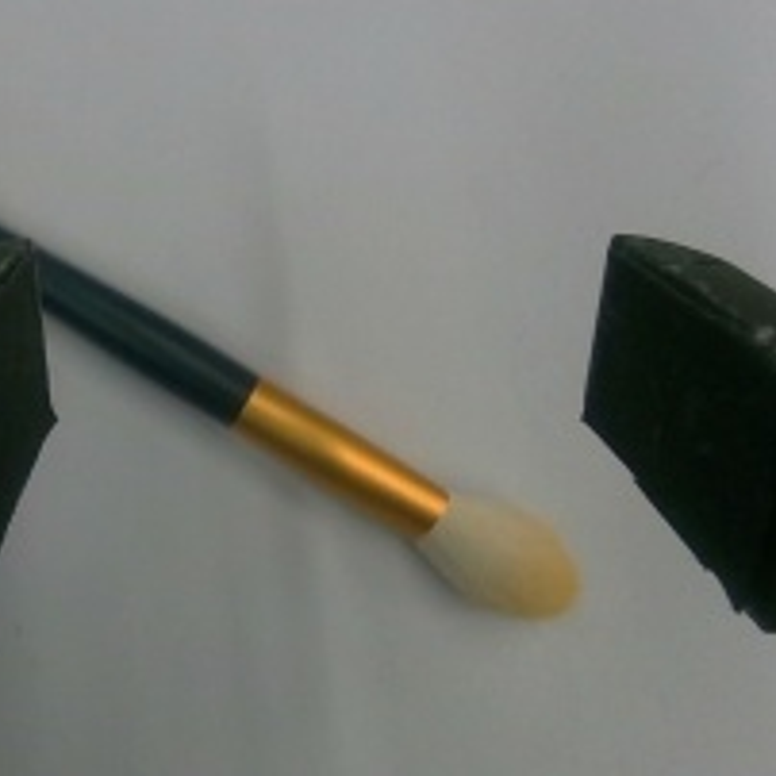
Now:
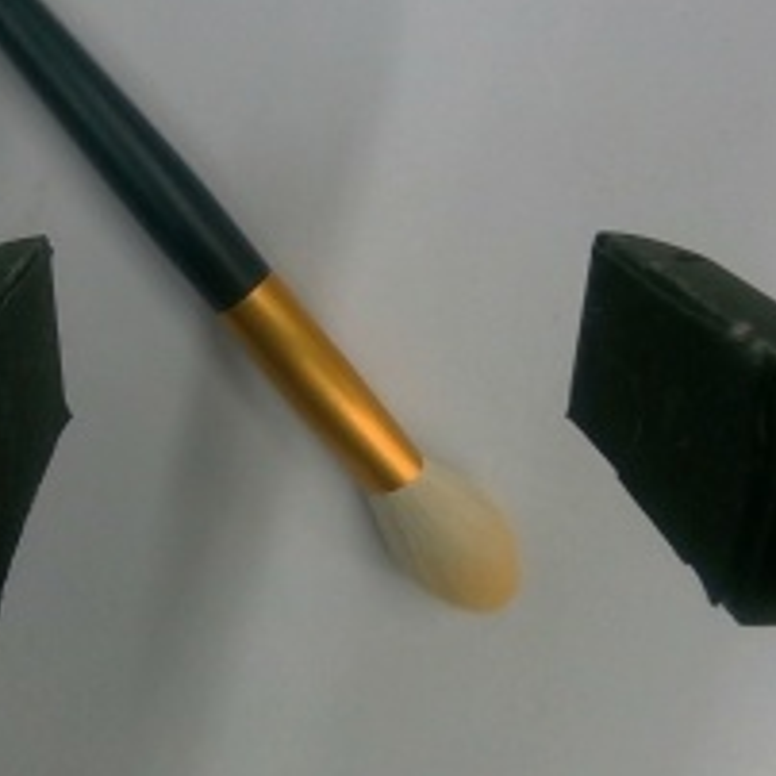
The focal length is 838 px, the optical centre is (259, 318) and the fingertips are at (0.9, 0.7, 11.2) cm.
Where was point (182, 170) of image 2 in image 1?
[159, 320]
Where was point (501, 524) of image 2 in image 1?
[540, 525]
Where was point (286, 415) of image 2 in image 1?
[313, 492]
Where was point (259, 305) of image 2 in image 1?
[260, 408]
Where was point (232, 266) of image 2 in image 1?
[226, 383]
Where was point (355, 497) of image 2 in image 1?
[401, 546]
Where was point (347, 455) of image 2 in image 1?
[379, 509]
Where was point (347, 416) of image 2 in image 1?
[366, 474]
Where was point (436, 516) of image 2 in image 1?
[479, 538]
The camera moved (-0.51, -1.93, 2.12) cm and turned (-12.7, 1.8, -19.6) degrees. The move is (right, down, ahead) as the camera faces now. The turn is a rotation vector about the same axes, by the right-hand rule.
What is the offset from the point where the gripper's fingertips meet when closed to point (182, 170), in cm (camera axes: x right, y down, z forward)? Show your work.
In image 1: (159, 320)
Lens distortion: small
Without the rotation = (159, 320) rotated by (12.7, -1.8, 19.6) degrees = (167, 95)
Shift in y = 95 - 170 = -75 px
Pixels from centre = 95 - 318 = -223 px
Depth = (focal length * move down - pixels from centre * move ahead) / shift = (838 * (-1.93) - (-223) * 2.12) / (-75) = (-1617.34 - (-472.76)) / (-75) = -1144.58 / (-75) = 15.3 cm
Right of the camera = (x - centre x) * depth / focal length = (182 - 259) * 15.3 / 838 = -1.4 cm
Down from the camera = (y - centre y) * depth / focal length = (170 - 318) * 15.3 / 838 = -2.7 cm
Offset = (right, down, depth) - fingertips = (-1.4, -2.7, 15.3) - (0.9, 0.7, 11.2) = (-2.3, -3.4, 4.1) cm
Between the fingers? no
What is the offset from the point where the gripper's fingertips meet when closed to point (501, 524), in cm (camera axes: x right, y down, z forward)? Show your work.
In image 1: (540, 525)
Lens distortion: small
Without the rotation = (540, 525) rotated by (12.7, -1.8, 19.6) degrees = (450, 411)
Shift in y = 411 - 524 = -113 px
Pixels from centre = 411 - 318 = 93 px
Depth = (focal length * move down - pixels from centre * move ahead) / shift = (838 * (-1.93) - 93 * 2.12) / (-113) = (-1617.34 - 197.16) / (-113) = -1814.5 / (-113) = 16.1 cm
Right of the camera = (x - centre x) * depth / focal length = (501 - 259) * 16.1 / 838 = 4.6 cm
Down from the camera = (y - centre y) * depth / focal length = (524 - 318) * 16.1 / 838 = 4.0 cm
Offset = (right, down, depth) - fingertips = (4.6, 4.0, 16.1) - (0.9, 0.7, 11.2) = (3.7, 3.3, 4.9) cm
Between the fingers? no
